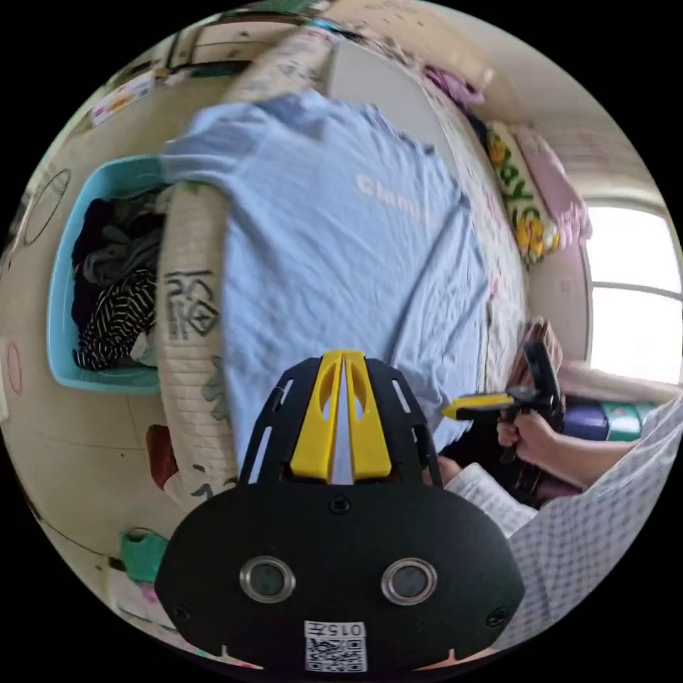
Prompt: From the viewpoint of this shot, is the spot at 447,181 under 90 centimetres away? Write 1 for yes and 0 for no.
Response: 1

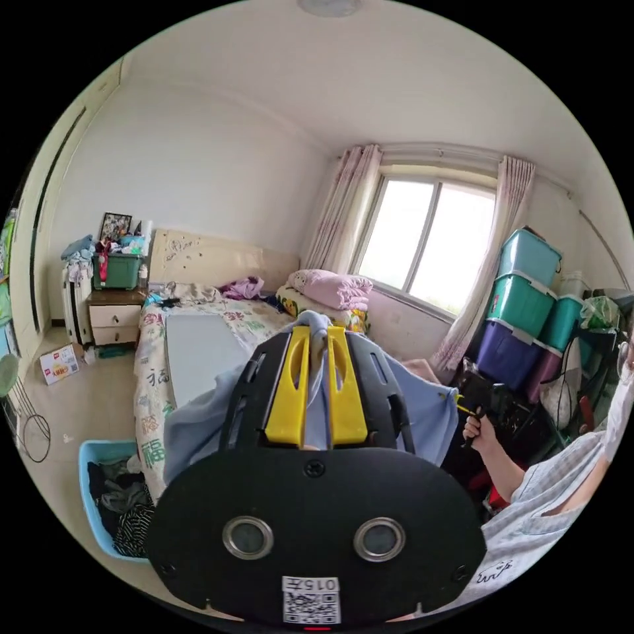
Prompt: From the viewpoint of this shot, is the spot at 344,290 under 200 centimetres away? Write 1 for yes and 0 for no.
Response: 1

